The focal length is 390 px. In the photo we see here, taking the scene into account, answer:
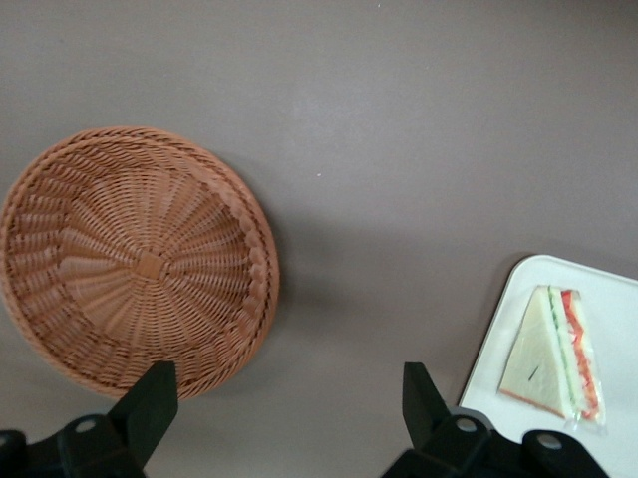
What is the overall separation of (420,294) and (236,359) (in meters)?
0.221

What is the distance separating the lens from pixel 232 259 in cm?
43.2

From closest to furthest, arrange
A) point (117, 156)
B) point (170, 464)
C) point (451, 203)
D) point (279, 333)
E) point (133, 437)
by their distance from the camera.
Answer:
point (133, 437), point (117, 156), point (451, 203), point (279, 333), point (170, 464)

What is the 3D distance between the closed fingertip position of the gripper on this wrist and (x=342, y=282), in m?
0.290

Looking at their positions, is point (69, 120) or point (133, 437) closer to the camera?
point (133, 437)

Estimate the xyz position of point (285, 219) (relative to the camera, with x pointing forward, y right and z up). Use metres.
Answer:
(0.437, -0.041, 0.028)

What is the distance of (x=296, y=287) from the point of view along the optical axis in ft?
1.485

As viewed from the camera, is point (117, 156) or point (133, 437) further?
point (117, 156)

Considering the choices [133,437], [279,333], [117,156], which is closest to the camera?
[133,437]

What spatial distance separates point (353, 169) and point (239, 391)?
30.4 cm

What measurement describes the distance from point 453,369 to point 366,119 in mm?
315

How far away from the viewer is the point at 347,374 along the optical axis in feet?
1.557

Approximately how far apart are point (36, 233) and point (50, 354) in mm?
131

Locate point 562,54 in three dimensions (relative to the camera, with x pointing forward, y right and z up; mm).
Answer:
(402, 252, 199)

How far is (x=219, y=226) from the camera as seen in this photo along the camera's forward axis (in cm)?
42.4

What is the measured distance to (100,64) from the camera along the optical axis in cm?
40.7

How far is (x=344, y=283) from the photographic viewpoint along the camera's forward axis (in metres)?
0.452

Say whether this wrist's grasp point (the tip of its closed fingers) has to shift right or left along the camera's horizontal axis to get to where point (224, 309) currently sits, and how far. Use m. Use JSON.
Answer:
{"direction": "left", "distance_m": 0.100}

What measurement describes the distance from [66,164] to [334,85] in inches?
11.22

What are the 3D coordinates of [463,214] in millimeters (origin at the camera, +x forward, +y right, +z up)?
(436, 159, 33)

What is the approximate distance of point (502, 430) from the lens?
19.11 inches

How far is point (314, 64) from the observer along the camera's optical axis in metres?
0.406

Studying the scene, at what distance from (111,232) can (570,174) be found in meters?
0.514

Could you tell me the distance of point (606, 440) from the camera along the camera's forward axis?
49.0 centimetres

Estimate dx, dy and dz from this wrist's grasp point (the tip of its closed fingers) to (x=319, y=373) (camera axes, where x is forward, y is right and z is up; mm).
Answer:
(311, 9, -107)

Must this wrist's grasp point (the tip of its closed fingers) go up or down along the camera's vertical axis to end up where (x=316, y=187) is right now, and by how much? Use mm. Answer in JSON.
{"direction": "up", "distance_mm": 115}

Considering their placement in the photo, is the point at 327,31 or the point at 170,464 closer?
the point at 327,31
